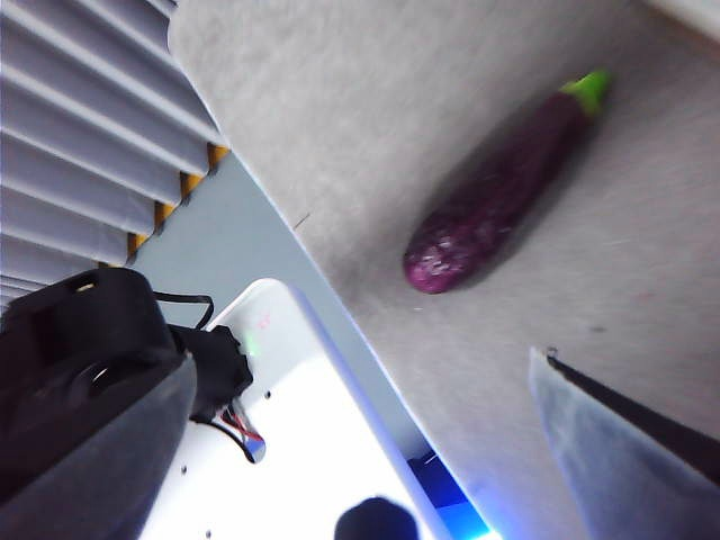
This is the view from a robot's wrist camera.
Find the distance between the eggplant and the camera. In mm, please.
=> 291 mm
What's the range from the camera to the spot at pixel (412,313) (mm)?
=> 329 mm
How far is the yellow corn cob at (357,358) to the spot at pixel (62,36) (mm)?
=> I don't see a yellow corn cob.
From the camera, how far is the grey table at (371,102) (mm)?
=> 385 mm
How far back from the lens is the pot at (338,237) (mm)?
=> I'd need a view that shows the pot, and this one doesn't.
